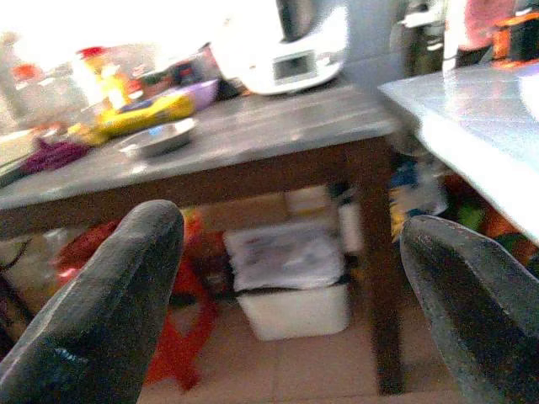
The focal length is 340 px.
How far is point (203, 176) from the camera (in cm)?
55.5
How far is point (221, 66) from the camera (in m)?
1.039
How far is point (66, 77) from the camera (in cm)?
109.6
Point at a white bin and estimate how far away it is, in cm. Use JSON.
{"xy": [295, 306], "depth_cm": 96.2}
